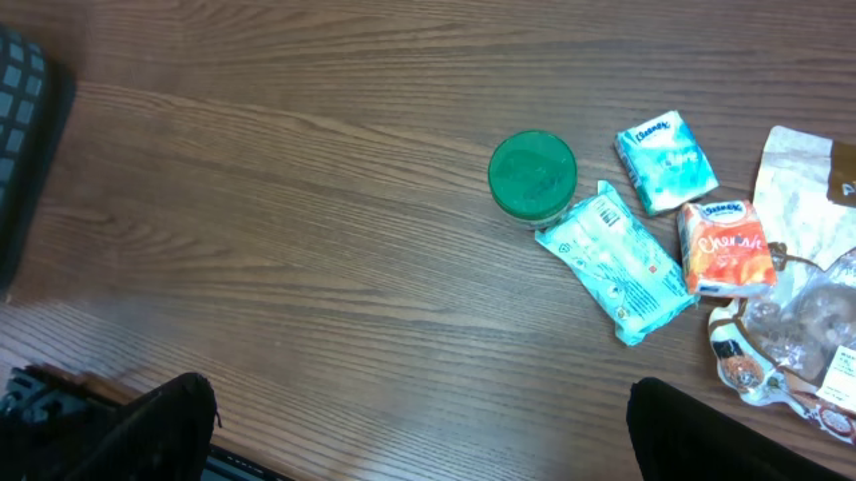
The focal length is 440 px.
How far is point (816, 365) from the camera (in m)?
0.31
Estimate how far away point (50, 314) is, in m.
0.54
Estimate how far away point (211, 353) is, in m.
0.47
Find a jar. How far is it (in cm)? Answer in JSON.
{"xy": [532, 161], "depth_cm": 32.2}
